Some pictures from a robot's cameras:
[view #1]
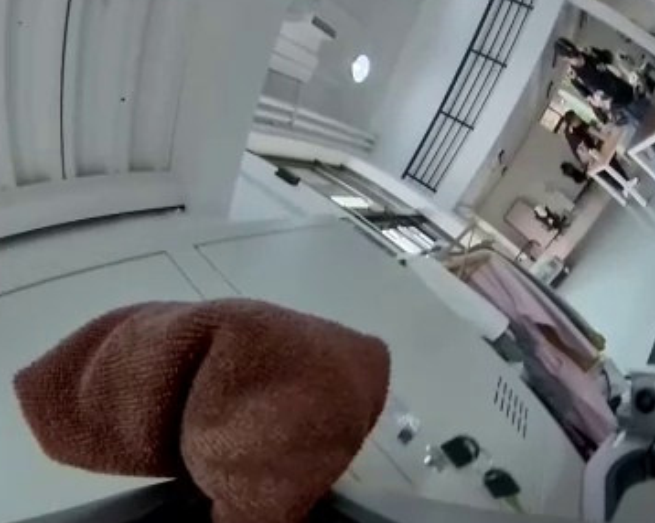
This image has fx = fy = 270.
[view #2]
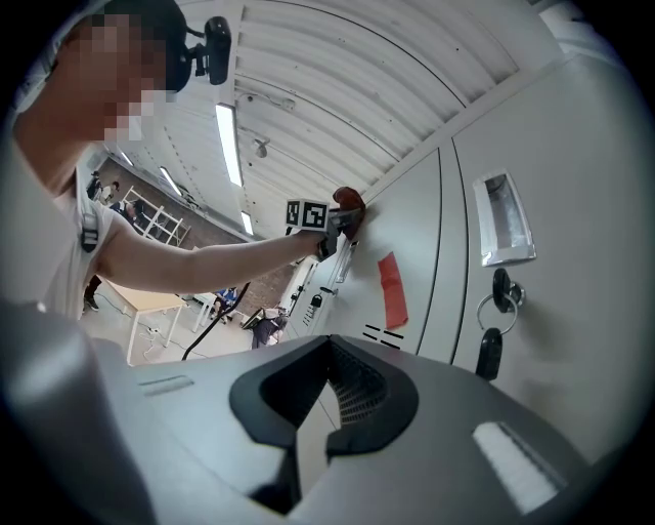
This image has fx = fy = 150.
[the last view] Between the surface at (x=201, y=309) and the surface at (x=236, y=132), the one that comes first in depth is the surface at (x=236, y=132).
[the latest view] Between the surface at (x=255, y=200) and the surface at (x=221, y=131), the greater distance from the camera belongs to the surface at (x=255, y=200).
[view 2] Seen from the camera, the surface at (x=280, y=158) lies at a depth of 68 inches.
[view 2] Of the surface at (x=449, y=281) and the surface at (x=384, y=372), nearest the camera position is the surface at (x=384, y=372).
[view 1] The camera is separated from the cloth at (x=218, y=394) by 2 inches.
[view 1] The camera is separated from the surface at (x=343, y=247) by 15 inches.
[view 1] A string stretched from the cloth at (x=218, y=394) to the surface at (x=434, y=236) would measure 183 inches.
